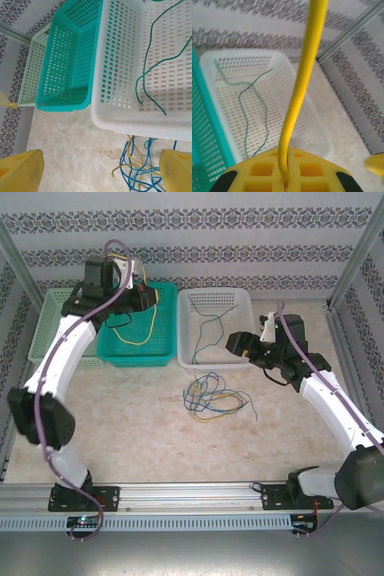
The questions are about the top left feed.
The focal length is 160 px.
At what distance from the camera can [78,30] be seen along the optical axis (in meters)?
0.590

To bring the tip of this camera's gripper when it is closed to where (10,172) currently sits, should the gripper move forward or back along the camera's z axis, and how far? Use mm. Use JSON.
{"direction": "back", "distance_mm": 26}

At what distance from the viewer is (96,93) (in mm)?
306

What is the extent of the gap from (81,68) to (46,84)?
12.8cm

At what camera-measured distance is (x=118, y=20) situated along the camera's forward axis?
0.359m

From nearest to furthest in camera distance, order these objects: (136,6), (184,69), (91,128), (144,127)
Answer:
(144,127) → (184,69) → (136,6) → (91,128)

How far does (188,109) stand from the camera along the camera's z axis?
271 mm

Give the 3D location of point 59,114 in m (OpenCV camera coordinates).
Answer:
(-0.136, 0.069, 0.585)

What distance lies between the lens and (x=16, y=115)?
0.760 meters

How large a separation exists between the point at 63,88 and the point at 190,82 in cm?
39.0

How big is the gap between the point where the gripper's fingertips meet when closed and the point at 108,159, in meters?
0.310

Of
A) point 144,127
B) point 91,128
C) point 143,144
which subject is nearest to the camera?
point 144,127

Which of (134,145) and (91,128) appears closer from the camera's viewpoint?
(134,145)

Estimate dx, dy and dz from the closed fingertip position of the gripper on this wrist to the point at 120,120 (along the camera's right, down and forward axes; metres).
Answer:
(0.040, 0.006, 0.179)

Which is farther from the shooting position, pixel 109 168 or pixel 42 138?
pixel 42 138

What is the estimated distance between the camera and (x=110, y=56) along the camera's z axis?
33.5 centimetres

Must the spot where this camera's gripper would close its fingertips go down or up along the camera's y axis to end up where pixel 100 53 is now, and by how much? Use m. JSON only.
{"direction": "up", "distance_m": 0.123}

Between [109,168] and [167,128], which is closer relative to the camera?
[167,128]

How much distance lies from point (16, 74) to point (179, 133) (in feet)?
2.561

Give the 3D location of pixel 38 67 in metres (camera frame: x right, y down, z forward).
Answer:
(-0.274, -0.136, 0.759)

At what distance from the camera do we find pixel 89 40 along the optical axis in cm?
54.3

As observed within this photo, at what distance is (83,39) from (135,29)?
247 mm

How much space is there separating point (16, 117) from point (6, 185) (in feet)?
2.571

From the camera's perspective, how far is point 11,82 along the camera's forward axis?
0.757 metres

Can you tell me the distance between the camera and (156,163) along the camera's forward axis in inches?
11.61

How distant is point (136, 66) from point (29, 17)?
0.535 m

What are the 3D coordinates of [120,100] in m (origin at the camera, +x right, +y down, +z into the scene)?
(0.053, 0.009, 0.333)
